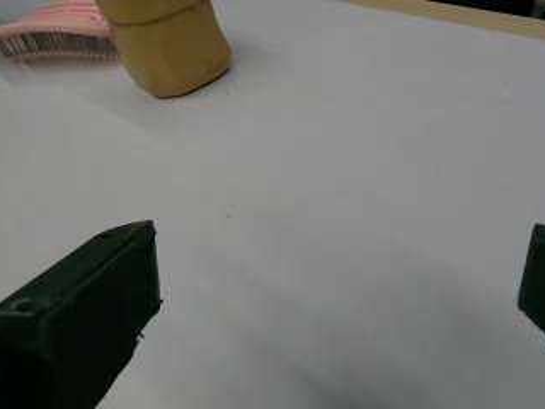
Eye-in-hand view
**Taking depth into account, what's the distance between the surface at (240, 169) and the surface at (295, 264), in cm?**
roughly 7.8 centimeters

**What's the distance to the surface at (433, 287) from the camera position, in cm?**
roughly 15.8 centimeters

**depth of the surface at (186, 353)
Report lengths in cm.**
roughly 15.7 centimeters

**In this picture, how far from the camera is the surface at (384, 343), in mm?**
roughly 146 millimeters

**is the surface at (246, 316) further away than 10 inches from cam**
no

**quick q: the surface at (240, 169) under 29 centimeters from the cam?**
yes

